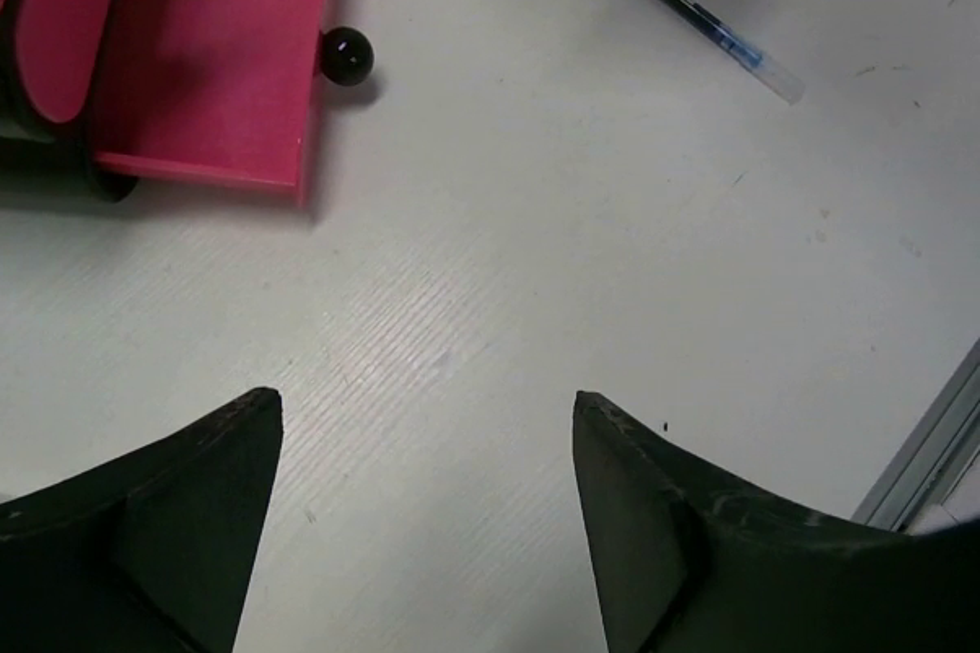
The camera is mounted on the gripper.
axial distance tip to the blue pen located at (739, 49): 0.299 m
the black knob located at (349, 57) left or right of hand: left
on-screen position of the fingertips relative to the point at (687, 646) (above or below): above
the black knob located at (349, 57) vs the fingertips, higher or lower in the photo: higher
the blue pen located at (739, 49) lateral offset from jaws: right 0.182 m
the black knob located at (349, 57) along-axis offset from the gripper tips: 0.248 m
